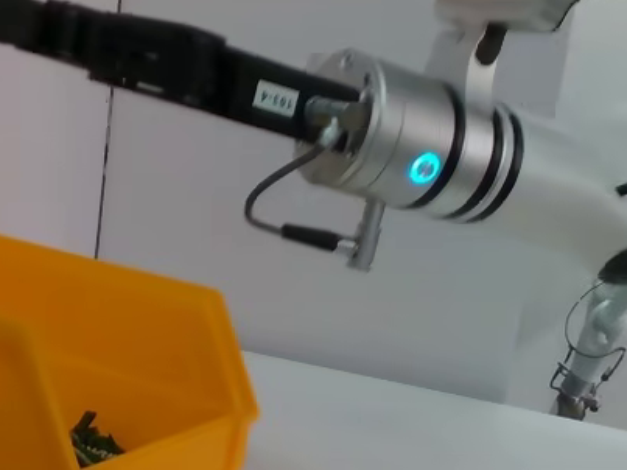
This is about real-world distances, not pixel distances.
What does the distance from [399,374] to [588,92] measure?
1.538m

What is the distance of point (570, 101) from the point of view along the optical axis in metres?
2.218

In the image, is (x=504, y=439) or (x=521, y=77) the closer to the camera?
(x=504, y=439)

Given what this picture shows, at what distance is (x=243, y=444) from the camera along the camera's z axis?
50.4 centimetres

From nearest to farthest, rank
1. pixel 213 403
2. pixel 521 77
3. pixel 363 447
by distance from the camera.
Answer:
pixel 213 403, pixel 363 447, pixel 521 77

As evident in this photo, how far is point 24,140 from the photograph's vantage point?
760 millimetres

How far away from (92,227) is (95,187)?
0.038 m

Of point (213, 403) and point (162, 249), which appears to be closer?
point (213, 403)

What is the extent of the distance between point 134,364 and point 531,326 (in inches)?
72.58

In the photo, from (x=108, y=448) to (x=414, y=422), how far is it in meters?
0.273

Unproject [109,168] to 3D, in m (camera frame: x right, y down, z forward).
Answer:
(-0.190, -0.062, 0.892)

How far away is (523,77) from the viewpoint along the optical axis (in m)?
0.803

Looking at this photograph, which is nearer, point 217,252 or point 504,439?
point 504,439

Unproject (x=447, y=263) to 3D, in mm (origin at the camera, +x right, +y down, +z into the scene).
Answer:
(117, 25, 827)

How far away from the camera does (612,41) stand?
218.2 cm

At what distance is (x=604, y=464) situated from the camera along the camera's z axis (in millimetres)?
670

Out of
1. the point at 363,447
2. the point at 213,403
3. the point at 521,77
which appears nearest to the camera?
the point at 213,403

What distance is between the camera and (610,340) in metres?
1.860

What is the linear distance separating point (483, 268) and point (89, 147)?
0.367m

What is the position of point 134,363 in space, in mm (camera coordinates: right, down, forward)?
(-102, 73, 537)

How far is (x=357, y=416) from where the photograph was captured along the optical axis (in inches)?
27.69

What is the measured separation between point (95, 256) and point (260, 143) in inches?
7.68

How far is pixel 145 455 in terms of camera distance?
0.426m
